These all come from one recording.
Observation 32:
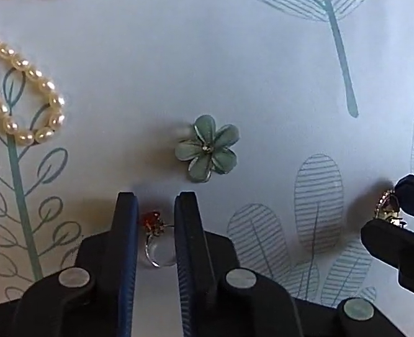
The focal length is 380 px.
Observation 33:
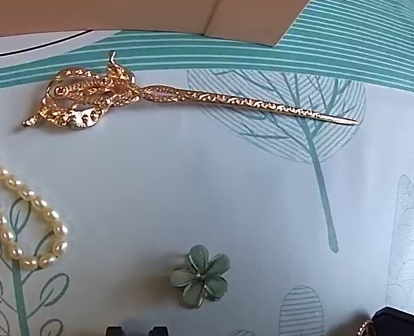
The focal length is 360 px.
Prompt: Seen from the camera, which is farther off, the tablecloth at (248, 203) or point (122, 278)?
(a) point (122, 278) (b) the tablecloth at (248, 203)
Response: (b) the tablecloth at (248, 203)

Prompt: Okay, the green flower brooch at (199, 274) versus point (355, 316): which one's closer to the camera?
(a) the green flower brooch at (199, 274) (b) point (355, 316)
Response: (a) the green flower brooch at (199, 274)

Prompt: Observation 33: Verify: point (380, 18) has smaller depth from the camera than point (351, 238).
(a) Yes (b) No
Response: (b) No

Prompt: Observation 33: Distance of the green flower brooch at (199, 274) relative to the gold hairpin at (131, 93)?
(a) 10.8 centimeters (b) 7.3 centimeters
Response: (b) 7.3 centimeters

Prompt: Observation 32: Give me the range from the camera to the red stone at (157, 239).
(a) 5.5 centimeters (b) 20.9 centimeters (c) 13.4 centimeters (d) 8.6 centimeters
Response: (c) 13.4 centimeters

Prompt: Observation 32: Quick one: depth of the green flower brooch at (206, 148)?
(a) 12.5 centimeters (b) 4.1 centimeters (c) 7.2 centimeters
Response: (a) 12.5 centimeters

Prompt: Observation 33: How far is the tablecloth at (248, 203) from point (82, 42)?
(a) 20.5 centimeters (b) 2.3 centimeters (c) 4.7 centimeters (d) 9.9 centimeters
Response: (d) 9.9 centimeters

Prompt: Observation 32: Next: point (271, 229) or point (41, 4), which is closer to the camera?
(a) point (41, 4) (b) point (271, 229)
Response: (a) point (41, 4)

